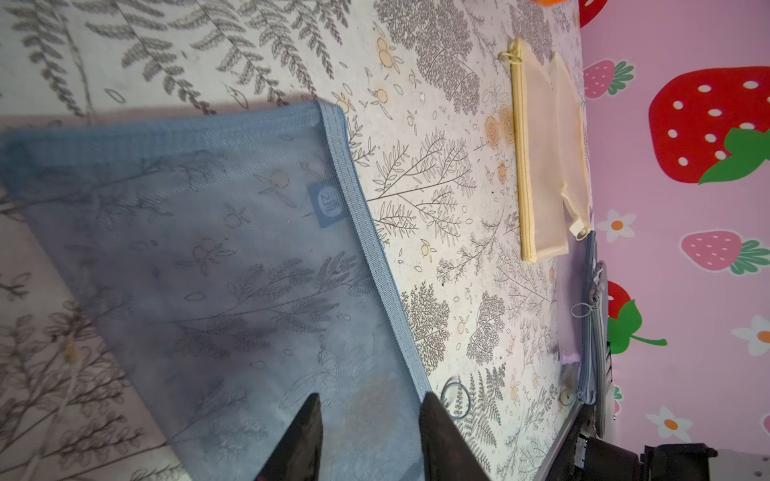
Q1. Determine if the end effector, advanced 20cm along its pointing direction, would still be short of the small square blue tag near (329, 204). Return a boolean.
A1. False

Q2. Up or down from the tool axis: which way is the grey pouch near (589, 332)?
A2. Down

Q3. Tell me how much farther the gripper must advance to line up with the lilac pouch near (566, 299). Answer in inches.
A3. Approximately 10in

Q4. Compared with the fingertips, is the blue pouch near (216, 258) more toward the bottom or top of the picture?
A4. Top

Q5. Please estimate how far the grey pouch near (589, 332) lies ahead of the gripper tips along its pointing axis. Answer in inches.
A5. Approximately 8in

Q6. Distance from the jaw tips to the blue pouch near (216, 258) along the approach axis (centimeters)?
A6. Approximately 3cm

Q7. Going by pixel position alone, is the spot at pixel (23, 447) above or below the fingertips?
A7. Below

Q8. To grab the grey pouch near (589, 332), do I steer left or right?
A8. Right

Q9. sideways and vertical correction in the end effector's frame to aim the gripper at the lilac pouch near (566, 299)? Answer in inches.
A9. Right 11in, then down 6in

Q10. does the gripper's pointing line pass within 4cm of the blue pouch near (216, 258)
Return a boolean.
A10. False

